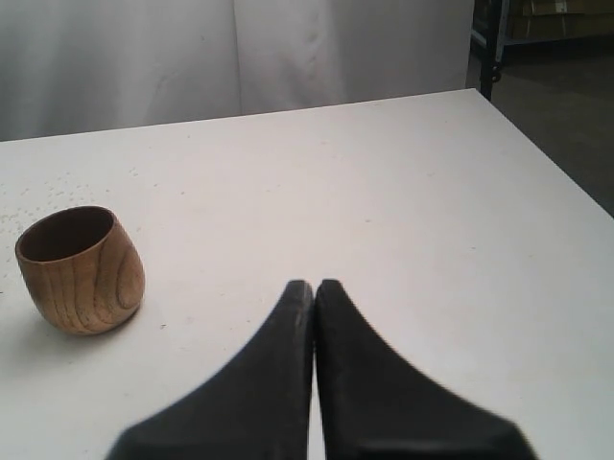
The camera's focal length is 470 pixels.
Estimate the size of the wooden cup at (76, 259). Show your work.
True size ≈ 9.6 cm
Endpoints: (54, 214), (111, 328)
Apparent size = sqrt((111 - 54)^2 + (328 - 214)^2) = 127 px
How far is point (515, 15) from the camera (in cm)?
293.5
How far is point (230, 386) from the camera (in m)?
0.071
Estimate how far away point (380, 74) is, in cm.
86.1
